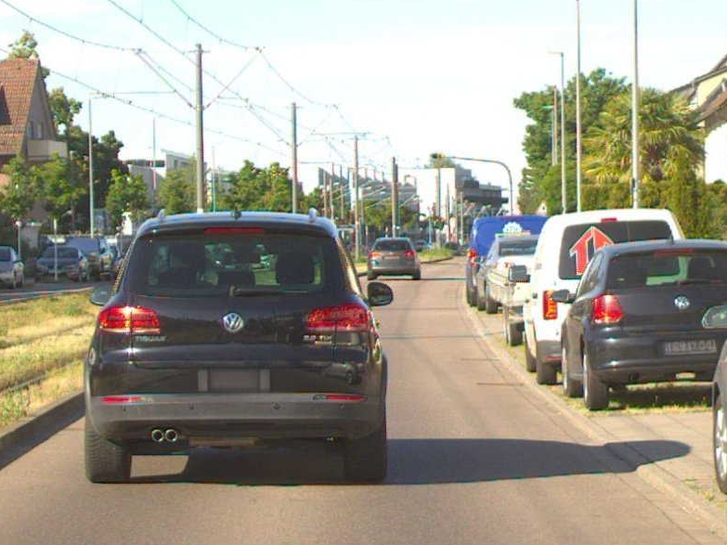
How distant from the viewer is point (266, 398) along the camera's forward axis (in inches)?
716

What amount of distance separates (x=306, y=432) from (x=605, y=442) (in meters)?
4.92

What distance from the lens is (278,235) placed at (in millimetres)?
18713

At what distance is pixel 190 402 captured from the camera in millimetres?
18300

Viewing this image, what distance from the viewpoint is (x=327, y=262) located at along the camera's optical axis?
18.6 m

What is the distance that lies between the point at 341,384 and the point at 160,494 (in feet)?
4.01

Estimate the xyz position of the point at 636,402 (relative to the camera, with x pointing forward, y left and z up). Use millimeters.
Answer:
(27960, -2397, -1138)

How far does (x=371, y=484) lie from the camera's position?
18.9 meters

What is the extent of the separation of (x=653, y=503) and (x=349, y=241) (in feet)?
8.07

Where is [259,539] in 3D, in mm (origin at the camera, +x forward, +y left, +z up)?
(15674, 510, -1311)

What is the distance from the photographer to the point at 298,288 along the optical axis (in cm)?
1834

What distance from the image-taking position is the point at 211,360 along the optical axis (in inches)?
717

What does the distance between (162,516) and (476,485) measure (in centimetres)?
270

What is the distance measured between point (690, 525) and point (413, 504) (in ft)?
6.22

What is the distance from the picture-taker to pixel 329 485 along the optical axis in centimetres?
1896

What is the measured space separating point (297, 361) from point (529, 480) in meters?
1.72

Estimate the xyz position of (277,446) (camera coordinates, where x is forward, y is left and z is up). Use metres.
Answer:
(18.83, 0.51, -1.02)

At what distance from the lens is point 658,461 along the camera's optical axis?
67.8ft
